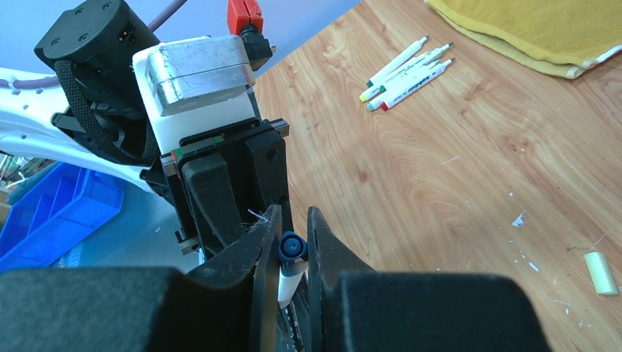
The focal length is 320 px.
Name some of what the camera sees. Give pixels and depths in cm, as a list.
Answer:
- pale yellow cap [601,273]: 23.7 cm
- blue cap [292,247]: 11.9 cm

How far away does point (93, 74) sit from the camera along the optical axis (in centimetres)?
18.7

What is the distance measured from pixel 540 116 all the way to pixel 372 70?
8.88 inches

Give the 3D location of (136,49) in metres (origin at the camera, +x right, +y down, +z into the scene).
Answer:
(-0.106, -0.077, 0.193)

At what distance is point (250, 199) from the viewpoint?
19.7 centimetres

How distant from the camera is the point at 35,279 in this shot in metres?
0.033

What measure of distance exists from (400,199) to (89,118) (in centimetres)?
29.9

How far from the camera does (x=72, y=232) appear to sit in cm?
66.1

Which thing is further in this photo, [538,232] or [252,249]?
[538,232]

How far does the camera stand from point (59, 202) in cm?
74.1

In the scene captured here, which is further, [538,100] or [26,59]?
[26,59]

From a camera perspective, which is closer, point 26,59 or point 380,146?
point 380,146

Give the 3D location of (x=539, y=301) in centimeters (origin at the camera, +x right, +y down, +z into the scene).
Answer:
(18.8, 10.3, 25.3)

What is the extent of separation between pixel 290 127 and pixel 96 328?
0.481 metres

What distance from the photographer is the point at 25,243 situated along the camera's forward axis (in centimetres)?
64.0

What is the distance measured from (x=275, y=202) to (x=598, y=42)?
1.163 feet

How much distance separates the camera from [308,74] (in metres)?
0.538

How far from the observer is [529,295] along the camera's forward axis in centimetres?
25.8
